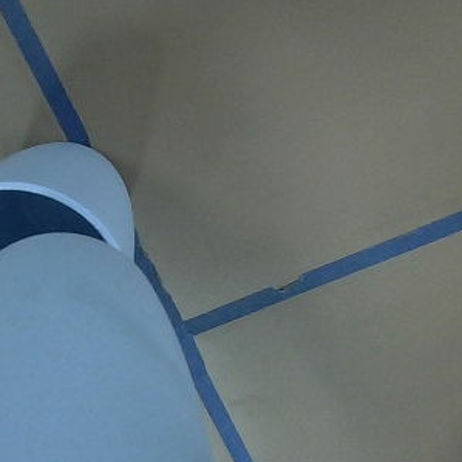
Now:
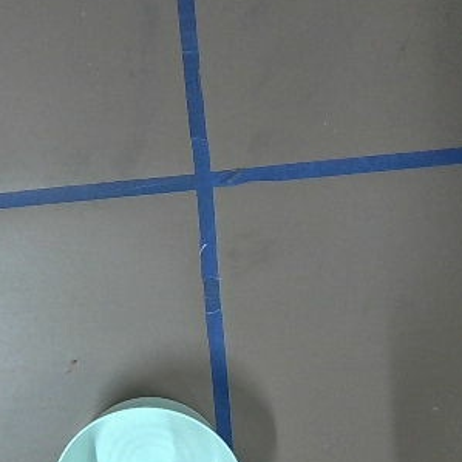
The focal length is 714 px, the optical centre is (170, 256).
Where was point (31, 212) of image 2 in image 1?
[439, 247]
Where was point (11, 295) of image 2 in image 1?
[431, 347]
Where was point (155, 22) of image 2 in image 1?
out of view
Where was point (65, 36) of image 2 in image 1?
[444, 17]
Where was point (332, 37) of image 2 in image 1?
out of view
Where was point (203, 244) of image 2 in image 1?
out of view
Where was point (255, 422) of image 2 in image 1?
out of view
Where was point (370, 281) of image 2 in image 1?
out of view
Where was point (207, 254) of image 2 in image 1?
out of view
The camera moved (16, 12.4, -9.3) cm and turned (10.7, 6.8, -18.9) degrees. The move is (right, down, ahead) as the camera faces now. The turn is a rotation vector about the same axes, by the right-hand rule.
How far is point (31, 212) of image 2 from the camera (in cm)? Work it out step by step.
In image 1: (439, 247)
Lens distortion: small
Corrected for the turn = (439, 247) rotated by (-10.7, -6.8, 18.9) degrees = (320, 451)
Disparity in x = 320 - 31 = 289 px
Pixels from centre = 320 - 170 = 150 px
Depth = (focal length * move right - pixels from centre * move ahead) / disparity = (714 * 16 - 150 * (-9.3)) / 289 = (11424 - (-1395)) / 289 = 12819 / 289 = 44.4 cm
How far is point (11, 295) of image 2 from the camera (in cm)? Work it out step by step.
In image 1: (431, 347)
Lens distortion: small
Corrected for the turn = (431, 347) rotated by (-10.7, -6.8, 18.9) degrees = (285, 549)
Disparity in x = 285 - 11 = 274 px
Pixels from centre = 285 - 170 = 115 px
Depth = (focal length * move right - pixels from centre * move ahead) / disparity = (714 * 16 - 115 * (-9.3)) / 274 = (11424 - (-1069.5)) / 274 = 12493.5 / 274 = 45.6 cm
